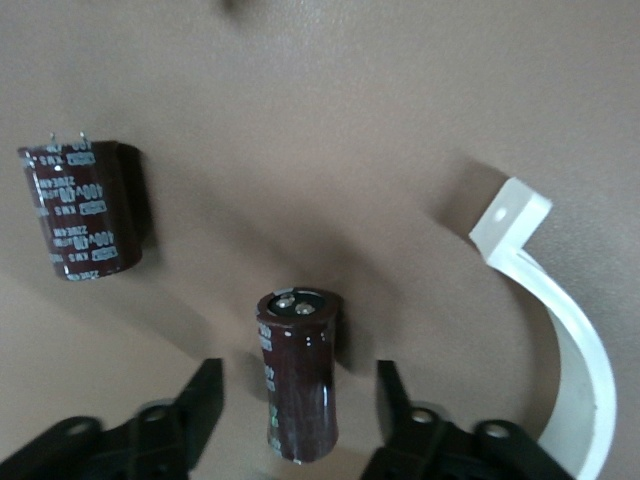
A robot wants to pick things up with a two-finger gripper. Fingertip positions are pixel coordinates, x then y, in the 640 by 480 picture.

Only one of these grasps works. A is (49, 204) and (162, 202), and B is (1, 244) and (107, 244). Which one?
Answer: A

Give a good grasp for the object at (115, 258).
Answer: [[92, 86], [114, 300]]

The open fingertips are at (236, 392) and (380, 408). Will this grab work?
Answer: Yes

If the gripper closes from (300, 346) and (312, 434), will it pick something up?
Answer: No

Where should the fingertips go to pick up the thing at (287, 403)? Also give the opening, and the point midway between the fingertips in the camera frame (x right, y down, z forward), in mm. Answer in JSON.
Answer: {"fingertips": [[248, 360], [365, 365]], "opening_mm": 49, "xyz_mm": [-7, 49, 160]}

